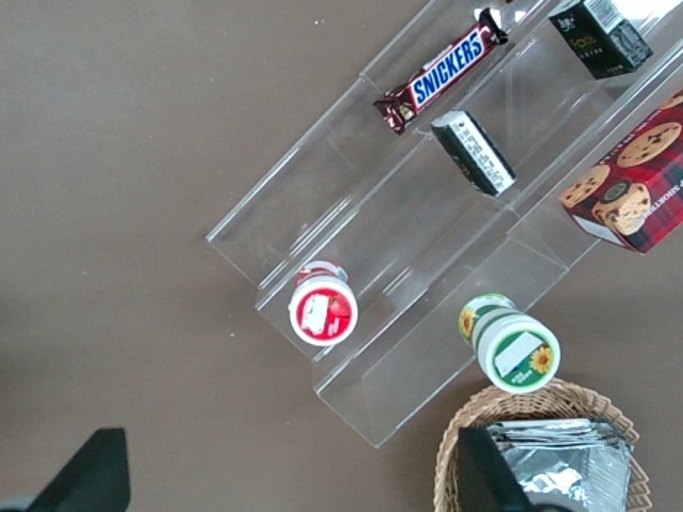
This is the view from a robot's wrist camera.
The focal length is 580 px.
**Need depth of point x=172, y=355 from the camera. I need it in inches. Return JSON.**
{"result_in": 24.7}

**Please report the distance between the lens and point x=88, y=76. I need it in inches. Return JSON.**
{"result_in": 22.2}

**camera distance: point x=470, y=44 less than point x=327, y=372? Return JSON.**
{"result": true}

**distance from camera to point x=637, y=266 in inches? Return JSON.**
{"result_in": 24.6}

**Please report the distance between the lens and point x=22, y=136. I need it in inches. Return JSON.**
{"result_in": 22.6}

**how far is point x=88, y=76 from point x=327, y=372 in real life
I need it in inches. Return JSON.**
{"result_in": 15.0}

